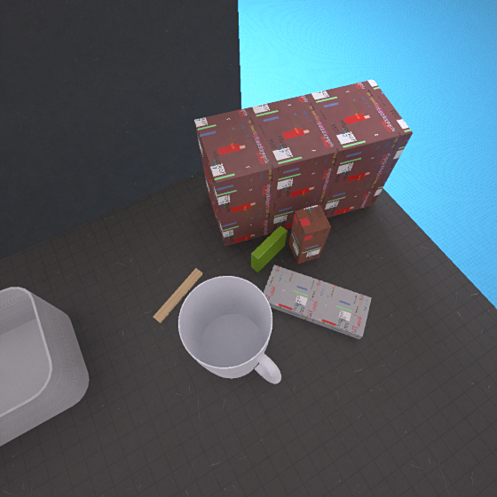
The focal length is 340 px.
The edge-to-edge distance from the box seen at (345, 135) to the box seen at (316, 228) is 2 cm.
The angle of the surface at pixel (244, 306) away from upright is 4 degrees.
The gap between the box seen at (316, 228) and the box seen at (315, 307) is 2 cm.
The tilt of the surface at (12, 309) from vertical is 0 degrees.
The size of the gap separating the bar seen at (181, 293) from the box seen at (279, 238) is 7 cm.
